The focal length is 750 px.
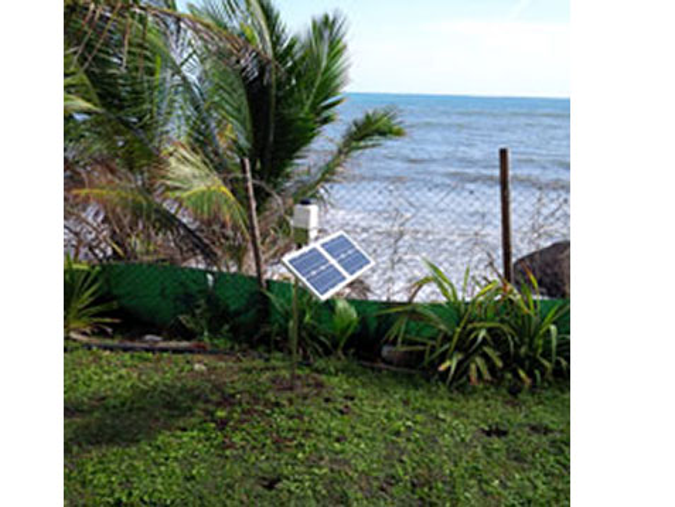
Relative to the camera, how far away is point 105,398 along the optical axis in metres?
3.29

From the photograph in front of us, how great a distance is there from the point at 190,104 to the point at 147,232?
120cm

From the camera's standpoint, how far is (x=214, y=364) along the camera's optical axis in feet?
12.3

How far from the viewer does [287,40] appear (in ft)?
19.1

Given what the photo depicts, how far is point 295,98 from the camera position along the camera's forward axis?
18.9 feet

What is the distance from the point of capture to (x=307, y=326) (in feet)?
12.6

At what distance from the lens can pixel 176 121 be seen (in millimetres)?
5381

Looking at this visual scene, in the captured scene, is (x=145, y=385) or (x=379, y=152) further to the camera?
(x=379, y=152)

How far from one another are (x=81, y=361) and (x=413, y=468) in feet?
6.27

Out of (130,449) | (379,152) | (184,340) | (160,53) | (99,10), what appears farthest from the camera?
(379,152)

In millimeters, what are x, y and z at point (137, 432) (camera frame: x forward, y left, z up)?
(2937, 784, -703)

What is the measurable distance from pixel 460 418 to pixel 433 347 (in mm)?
591

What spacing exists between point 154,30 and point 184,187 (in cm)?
124

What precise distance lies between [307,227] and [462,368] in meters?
1.03

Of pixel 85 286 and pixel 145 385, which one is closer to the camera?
pixel 145 385

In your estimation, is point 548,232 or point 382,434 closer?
point 382,434

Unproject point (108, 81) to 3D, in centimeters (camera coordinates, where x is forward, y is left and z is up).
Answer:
(518, 159, 119)

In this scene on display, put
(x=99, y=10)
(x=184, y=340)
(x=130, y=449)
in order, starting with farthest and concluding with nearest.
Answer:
1. (x=184, y=340)
2. (x=99, y=10)
3. (x=130, y=449)

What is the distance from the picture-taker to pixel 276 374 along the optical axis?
3581 millimetres

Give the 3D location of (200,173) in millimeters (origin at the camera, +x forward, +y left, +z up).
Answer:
(4829, 885, 515)

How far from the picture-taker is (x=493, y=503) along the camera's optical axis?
8.01ft

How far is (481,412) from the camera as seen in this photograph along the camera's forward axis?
3.16 m

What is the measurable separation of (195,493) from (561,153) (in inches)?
787
